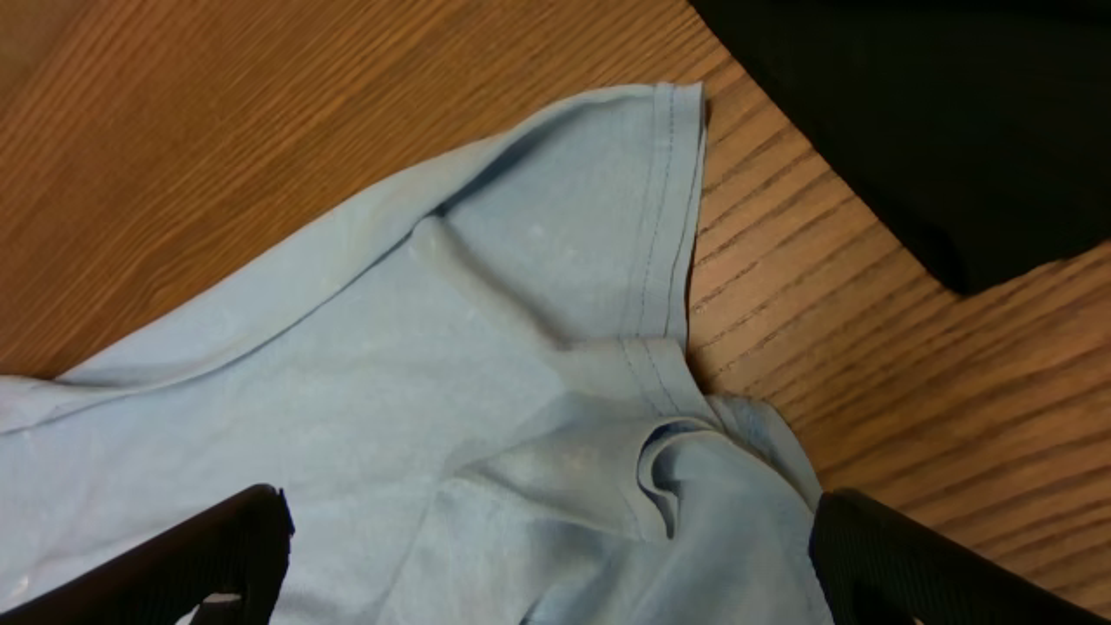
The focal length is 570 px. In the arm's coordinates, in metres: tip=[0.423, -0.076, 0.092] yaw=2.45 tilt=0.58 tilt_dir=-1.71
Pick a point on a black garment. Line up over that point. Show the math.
Black garment: at (943, 96)
Going straight down, the gripper lands at: (638, 437)
Offset right in the image ≈ 0.088 m
Offset up in the image ≈ 0.101 m
Image right, in the arm's axes = (cos(yaw), sin(yaw)) = (cos(2.45), sin(2.45)) = (-0.770, 0.638)
Image up, in the arm's axes = (-sin(yaw), cos(yaw)) = (-0.638, -0.770)
Move = offset right × image right + offset up × image up = 0.088 × (-0.770, 0.638) + 0.101 × (-0.638, -0.770) = (-0.132, -0.022) m
Goal = tip + move = (0.423, -0.076) + (-0.132, -0.022) = (0.291, -0.098) m
Length of the move = √((-0.132)² + (-0.022)²) = 0.134 m
Already lined up (within 0.02 m)? 0.134 ≥ 0.02, so no
